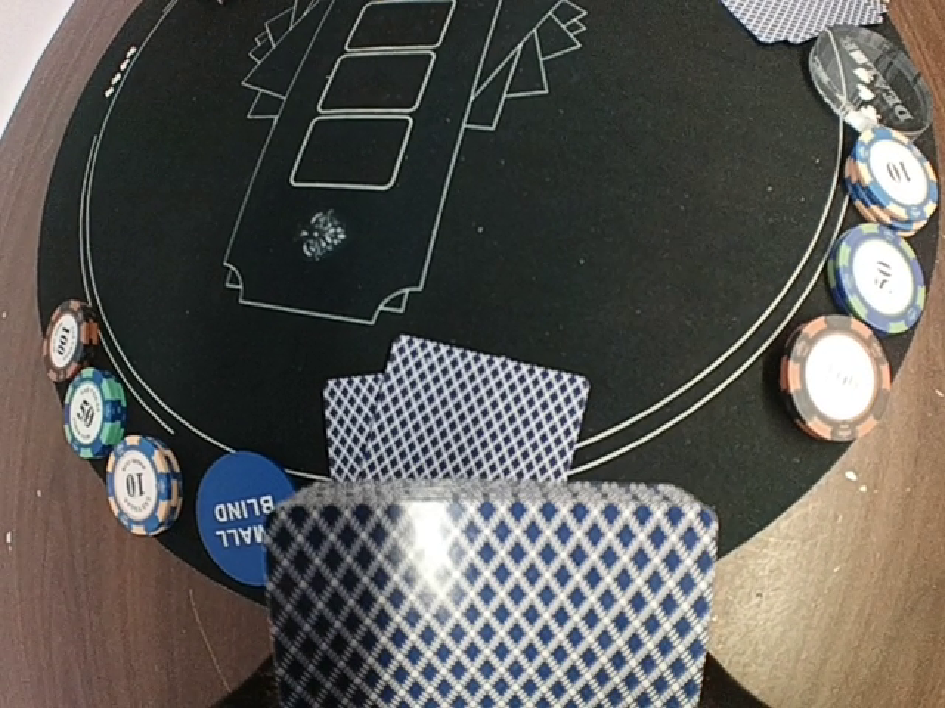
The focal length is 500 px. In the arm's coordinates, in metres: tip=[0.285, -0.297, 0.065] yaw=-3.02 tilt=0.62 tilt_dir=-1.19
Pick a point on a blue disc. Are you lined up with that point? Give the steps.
Blue disc: at (244, 486)
Where the gripper would land, going straight down: (490, 626)
Offset right in the image ≈ -0.097 m
Offset up in the image ≈ 0.022 m
Image right, in the arm's axes = (cos(yaw), sin(yaw)) = (cos(-3.02), sin(-3.02)) = (-0.993, -0.121)
Image up, in the arm's axes = (-sin(yaw), cos(yaw)) = (0.121, -0.993)
Move = offset right × image right + offset up × image up = -0.097 × (-0.993, -0.121) + 0.022 × (0.121, -0.993) = (0.099, -0.010) m
New position = tip + move = (0.285, -0.297) + (0.099, -0.010) = (0.384, -0.307) m
Distance to move = √(0.099² + (-0.010)²) = 0.100 m
Lined up (within 0.02 m)? 0.100 ≥ 0.02, so no
